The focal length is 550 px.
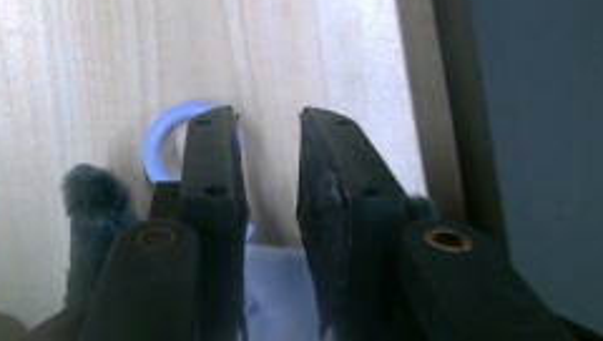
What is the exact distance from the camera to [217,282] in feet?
0.244

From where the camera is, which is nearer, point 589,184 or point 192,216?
point 192,216

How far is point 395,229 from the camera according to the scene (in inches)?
2.99

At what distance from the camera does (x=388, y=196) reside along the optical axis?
7.5 cm

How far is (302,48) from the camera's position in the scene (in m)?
0.150

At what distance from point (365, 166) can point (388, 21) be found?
80 millimetres

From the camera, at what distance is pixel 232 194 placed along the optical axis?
77 mm

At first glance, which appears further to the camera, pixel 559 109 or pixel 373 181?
pixel 559 109

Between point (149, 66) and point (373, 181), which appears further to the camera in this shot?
point (149, 66)

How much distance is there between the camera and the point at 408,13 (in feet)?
0.493

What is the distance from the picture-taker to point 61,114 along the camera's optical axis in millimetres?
149

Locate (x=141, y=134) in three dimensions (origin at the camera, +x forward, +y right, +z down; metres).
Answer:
(0.151, -0.045, -0.010)

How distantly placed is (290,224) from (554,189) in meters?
0.070

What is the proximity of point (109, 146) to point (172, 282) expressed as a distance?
0.099 metres

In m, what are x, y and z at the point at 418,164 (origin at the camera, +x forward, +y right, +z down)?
(0.155, 0.031, -0.002)

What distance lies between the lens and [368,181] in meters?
0.079

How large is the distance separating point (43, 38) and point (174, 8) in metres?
0.040

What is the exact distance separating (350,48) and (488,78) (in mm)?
37

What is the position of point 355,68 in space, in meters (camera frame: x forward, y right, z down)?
(0.151, 0.014, -0.028)

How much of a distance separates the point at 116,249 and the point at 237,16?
97 millimetres

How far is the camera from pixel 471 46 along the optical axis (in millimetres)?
147
